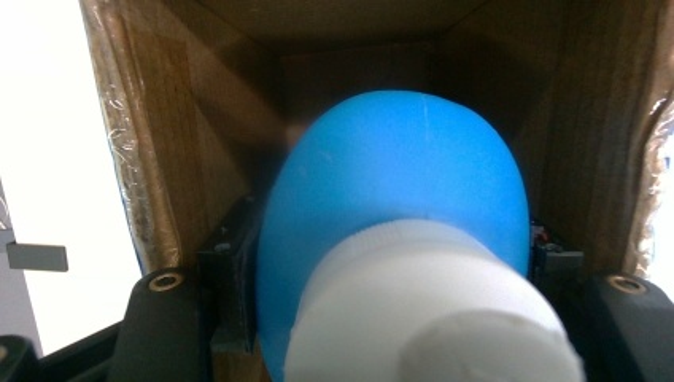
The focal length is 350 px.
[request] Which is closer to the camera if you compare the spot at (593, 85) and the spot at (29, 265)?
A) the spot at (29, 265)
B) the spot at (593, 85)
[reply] B) the spot at (593, 85)
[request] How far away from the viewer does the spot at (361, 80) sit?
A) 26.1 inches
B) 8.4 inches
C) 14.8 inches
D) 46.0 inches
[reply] B) 8.4 inches
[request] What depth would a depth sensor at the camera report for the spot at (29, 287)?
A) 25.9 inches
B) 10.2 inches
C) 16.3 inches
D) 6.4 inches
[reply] B) 10.2 inches
